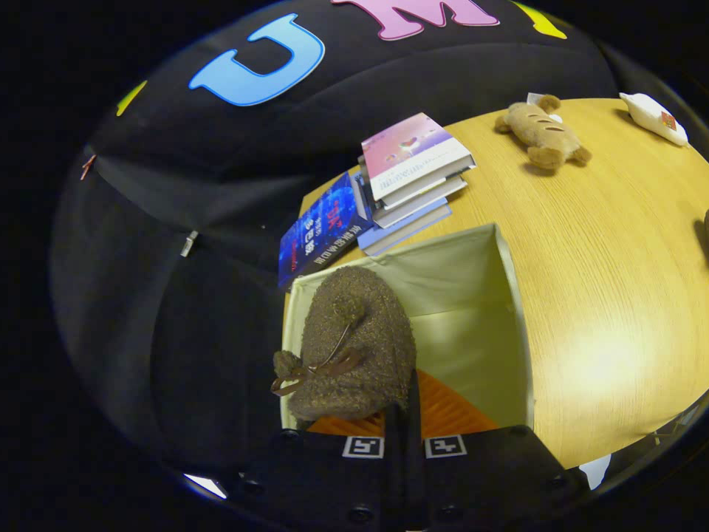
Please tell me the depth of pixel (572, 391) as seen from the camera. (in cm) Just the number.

14.7

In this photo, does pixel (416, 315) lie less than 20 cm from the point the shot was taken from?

No

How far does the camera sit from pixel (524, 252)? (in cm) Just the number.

26.3

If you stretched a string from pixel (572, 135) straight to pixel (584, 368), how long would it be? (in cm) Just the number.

40.2

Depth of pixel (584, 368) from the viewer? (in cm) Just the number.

14.9

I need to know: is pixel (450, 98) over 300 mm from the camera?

Yes

